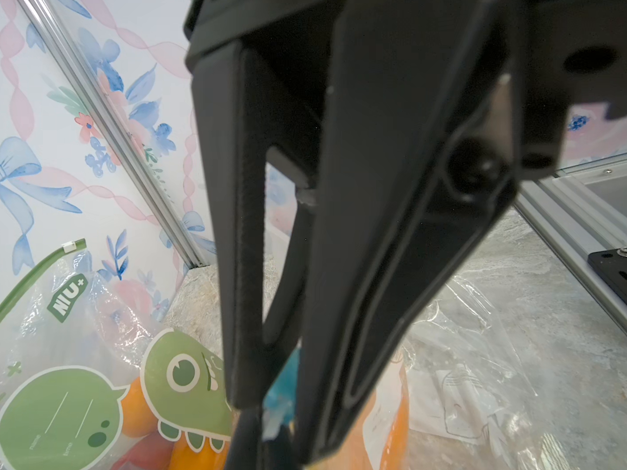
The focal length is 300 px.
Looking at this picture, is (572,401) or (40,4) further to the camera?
(40,4)

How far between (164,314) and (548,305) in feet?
2.277

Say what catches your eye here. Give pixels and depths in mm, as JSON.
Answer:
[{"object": "blue zipper strip", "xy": [281, 388], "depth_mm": 82}]

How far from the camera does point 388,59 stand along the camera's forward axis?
0.045 metres

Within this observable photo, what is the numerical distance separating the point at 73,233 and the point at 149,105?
0.285 meters

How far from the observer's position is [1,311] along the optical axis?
245 mm

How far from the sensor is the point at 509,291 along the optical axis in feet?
1.542

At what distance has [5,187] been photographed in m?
0.382

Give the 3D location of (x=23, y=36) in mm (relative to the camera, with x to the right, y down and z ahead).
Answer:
(-512, -330, 441)

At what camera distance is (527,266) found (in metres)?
0.494

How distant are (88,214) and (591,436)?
0.747 m

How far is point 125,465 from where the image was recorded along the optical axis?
0.871 ft

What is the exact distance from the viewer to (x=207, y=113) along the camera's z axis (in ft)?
0.214

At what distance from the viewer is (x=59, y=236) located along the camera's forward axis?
1.479 feet

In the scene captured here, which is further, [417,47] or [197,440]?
[197,440]

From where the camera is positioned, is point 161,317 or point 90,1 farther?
point 161,317

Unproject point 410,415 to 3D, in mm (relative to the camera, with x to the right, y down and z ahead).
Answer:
(109, 197, 373)

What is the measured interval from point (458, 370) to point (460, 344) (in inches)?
1.39
